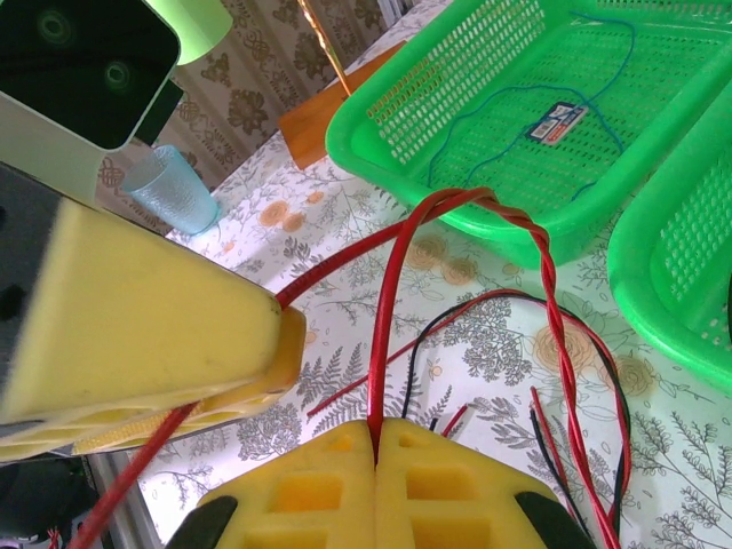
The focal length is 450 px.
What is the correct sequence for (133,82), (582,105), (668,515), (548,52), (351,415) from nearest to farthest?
(133,82), (668,515), (351,415), (582,105), (548,52)

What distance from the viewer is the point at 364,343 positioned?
376mm

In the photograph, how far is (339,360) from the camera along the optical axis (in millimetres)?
376

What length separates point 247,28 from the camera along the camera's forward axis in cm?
63.9

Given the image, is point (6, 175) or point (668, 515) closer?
point (6, 175)

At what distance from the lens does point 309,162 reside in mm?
560

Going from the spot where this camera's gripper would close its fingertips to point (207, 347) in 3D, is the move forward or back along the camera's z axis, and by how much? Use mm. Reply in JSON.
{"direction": "back", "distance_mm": 22}

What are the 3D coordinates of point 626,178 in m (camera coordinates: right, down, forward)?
(0.144, -0.054, 0.249)

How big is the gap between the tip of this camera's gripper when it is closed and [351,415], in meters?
0.260

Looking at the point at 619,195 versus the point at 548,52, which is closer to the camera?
the point at 619,195

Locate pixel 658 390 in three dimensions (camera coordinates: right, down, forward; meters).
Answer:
(0.175, 0.071, 0.268)

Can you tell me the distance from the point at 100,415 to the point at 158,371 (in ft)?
0.053

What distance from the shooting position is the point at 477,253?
1.250 feet

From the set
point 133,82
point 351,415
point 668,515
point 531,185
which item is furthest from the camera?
point 531,185

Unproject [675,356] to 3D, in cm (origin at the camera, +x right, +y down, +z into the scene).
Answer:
(13.3, 3.6, 19.1)

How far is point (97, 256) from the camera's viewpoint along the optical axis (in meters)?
0.066

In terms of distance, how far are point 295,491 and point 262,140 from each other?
0.721 m

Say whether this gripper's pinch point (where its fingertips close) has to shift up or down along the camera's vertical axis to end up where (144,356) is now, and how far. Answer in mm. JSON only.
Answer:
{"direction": "up", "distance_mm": 23}

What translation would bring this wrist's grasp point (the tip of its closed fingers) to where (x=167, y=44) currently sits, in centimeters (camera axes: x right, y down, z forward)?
(-6.2, -10.5, 3.9)

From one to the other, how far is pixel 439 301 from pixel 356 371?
89 mm

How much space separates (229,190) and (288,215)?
139 millimetres

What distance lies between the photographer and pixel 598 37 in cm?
47.1

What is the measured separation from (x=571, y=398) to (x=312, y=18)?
0.481m

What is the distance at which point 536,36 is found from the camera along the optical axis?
49.8 cm

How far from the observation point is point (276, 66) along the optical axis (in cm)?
68.9

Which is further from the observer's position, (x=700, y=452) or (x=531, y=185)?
(x=531, y=185)

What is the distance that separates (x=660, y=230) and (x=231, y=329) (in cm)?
24.3
